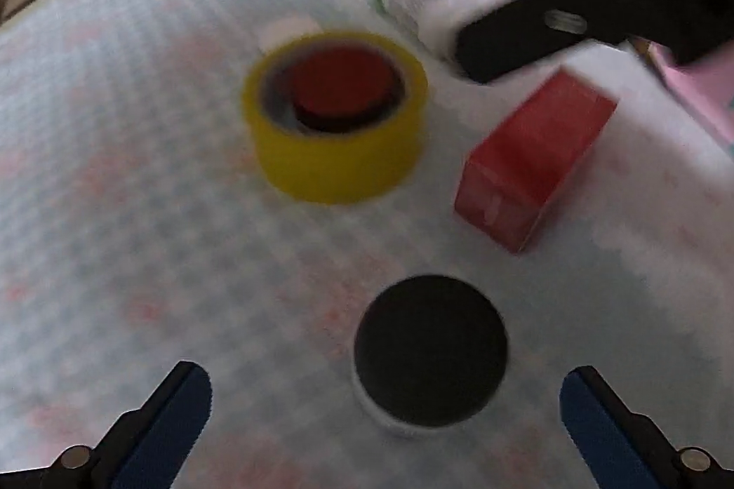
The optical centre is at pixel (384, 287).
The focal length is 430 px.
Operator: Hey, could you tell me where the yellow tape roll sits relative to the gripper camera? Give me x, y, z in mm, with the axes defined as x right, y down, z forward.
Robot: (-24, -63, 198)
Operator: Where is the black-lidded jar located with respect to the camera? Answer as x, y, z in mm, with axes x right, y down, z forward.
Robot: (14, 37, 139)
